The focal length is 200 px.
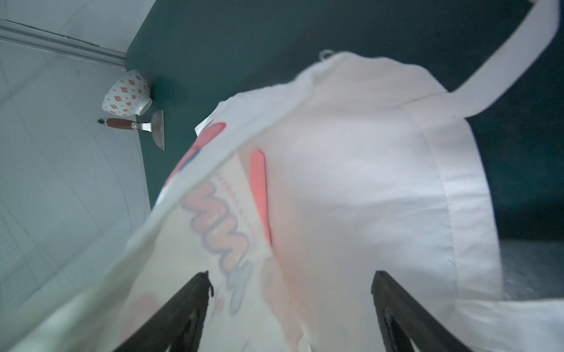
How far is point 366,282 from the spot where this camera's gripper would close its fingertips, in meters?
0.148

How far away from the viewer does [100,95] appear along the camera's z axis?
55.7 cm

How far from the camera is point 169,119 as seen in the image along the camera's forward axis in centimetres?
45.0

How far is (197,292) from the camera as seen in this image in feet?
0.280

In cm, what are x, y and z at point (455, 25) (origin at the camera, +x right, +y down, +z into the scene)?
(13.0, -10.5, 14.9)

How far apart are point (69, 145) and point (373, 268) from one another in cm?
72.5

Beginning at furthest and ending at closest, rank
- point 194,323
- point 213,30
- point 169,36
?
point 169,36 → point 213,30 → point 194,323

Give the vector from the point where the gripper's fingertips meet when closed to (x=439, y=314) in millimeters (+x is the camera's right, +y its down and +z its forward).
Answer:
(127, 61, 73)

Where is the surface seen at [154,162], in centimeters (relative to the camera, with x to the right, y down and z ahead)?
(-34.7, -2.8, 53.3)

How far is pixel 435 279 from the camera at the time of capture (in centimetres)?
16.8

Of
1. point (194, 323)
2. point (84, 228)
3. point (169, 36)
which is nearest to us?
point (194, 323)

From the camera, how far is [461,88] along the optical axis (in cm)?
14.9

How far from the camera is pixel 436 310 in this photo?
16.8 centimetres

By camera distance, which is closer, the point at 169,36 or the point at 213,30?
the point at 213,30

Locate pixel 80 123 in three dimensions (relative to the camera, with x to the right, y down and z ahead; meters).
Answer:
(-0.539, -0.124, 0.523)

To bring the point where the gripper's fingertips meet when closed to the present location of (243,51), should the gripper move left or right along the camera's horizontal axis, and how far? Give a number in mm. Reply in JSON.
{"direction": "left", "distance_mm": 62}

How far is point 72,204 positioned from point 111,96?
286mm

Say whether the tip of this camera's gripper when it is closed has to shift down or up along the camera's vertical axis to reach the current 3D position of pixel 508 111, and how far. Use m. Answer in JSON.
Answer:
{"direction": "up", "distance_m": 0.091}

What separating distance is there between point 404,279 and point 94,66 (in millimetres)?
827

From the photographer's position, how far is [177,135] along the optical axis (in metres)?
0.432

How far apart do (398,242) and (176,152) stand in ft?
1.471

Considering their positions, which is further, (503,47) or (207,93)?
(207,93)

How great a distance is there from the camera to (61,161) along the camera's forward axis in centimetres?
49.2

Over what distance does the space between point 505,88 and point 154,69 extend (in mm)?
602

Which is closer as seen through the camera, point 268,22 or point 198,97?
point 268,22

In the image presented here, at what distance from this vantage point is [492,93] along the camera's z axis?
139mm
